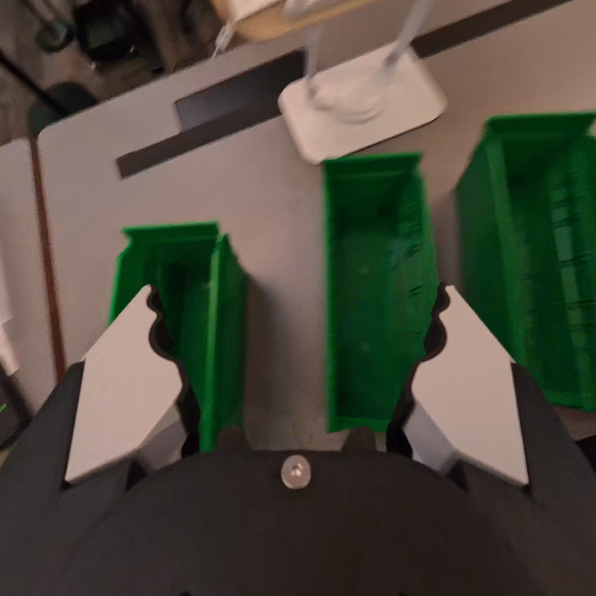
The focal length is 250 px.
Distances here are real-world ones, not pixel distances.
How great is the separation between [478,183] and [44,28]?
263.9 centimetres

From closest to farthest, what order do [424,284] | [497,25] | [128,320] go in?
[128,320], [424,284], [497,25]

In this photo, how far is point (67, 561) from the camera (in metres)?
0.04

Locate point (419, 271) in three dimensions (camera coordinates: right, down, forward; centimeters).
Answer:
(12.7, -2.8, 26.1)

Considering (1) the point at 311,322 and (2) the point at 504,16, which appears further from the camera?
(2) the point at 504,16

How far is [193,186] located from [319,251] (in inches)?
9.38

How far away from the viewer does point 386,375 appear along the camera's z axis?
1.035 ft

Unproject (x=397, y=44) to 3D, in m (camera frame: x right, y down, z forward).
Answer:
(0.146, -0.374, 0.368)

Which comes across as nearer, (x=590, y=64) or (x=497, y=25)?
(x=590, y=64)

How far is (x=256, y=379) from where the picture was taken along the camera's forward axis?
1.095 ft

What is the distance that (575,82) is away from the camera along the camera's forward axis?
0.37 m

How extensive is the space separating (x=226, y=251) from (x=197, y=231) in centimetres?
3.4

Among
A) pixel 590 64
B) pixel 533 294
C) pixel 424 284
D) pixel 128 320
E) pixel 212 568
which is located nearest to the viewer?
pixel 212 568

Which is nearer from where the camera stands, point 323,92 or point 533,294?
point 533,294

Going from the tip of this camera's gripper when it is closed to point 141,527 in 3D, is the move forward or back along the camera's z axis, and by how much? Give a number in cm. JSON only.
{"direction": "back", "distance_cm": 10.9}

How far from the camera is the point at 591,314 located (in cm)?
24.2

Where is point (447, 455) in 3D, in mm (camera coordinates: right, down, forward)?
(34, 36, 57)

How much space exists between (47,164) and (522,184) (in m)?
0.77

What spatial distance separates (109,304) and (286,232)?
293 mm

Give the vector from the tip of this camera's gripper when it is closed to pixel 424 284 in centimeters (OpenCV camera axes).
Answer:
(12.6, 0.2, 9.8)

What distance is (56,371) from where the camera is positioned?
1.204ft

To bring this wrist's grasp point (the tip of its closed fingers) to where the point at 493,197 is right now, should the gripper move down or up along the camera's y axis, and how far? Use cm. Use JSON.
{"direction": "up", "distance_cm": 8.5}

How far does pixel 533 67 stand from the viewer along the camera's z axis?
38.4cm

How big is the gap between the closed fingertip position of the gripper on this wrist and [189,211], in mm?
329

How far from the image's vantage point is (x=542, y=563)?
0.136 ft

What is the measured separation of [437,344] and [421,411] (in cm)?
3.3

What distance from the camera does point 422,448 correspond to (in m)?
0.07
